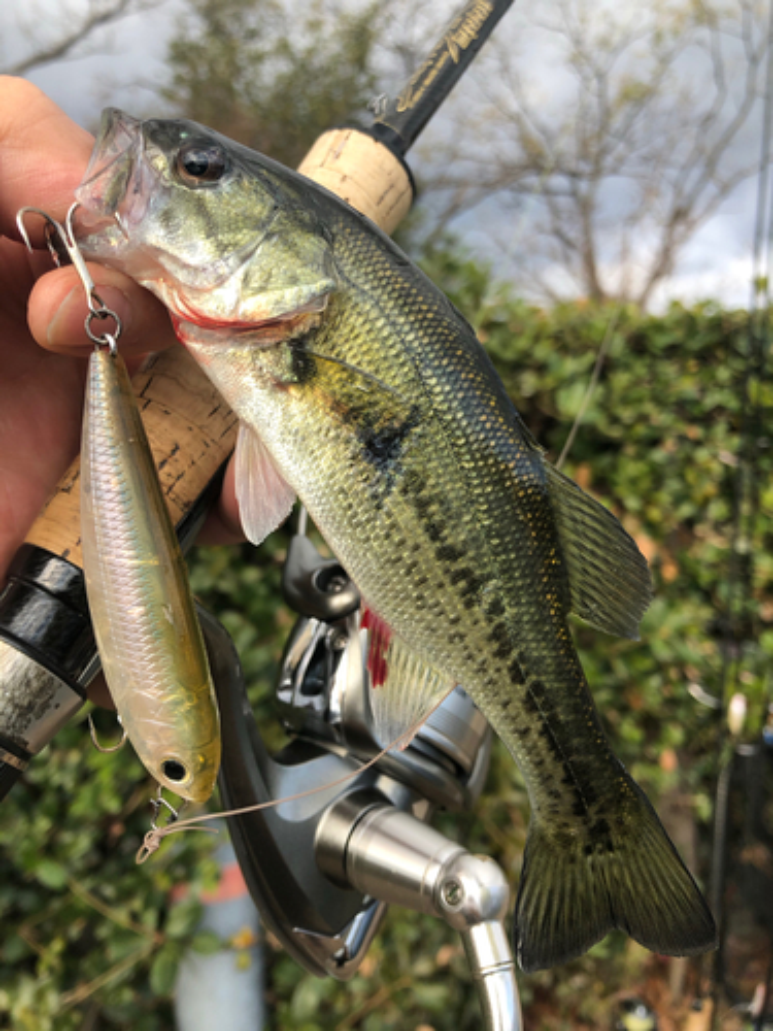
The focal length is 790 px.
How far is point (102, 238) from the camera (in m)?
0.154
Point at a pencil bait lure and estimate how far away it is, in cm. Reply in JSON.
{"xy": [139, 572], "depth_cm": 14.0}
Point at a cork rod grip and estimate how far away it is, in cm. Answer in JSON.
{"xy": [180, 378], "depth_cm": 19.4}
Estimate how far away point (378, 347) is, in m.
0.160
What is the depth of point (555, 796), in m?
0.175
